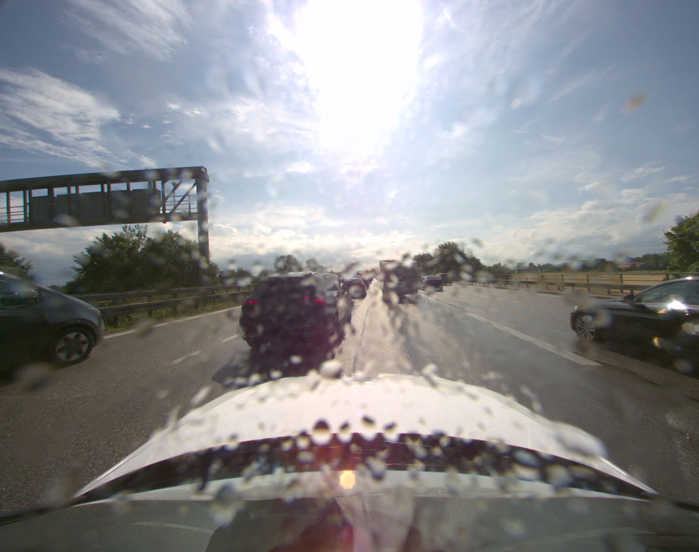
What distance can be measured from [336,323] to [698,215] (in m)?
23.8

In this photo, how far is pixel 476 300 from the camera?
14370mm

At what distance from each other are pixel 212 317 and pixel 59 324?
5.88 metres

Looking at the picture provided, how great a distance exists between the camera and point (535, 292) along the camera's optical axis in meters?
18.7

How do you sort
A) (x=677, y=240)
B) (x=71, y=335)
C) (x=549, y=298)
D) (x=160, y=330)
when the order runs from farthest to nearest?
(x=677, y=240) → (x=549, y=298) → (x=160, y=330) → (x=71, y=335)

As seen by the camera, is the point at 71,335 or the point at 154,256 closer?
the point at 71,335

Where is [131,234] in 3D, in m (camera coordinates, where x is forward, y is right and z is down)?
(38.82, -33.12, -5.92)

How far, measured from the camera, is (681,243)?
17165mm

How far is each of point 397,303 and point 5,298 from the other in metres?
14.6

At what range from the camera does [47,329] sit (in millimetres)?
4540

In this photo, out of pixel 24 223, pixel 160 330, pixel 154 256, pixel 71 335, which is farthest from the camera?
pixel 154 256

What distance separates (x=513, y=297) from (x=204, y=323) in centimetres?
1588

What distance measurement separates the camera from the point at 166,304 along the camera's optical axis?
10562 mm

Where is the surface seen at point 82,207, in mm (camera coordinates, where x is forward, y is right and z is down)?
(16408, -17054, -4119)

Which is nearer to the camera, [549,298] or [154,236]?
[549,298]

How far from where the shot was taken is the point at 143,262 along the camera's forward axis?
3574cm

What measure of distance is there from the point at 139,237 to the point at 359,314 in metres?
44.2

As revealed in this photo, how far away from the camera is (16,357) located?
4.11m

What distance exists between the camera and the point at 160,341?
6499 millimetres

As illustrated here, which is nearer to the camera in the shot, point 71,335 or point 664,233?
point 71,335

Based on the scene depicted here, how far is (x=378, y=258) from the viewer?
43684mm

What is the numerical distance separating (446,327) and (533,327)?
2.26 m

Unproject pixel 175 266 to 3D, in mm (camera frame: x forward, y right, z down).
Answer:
(44024, -30168, -1250)
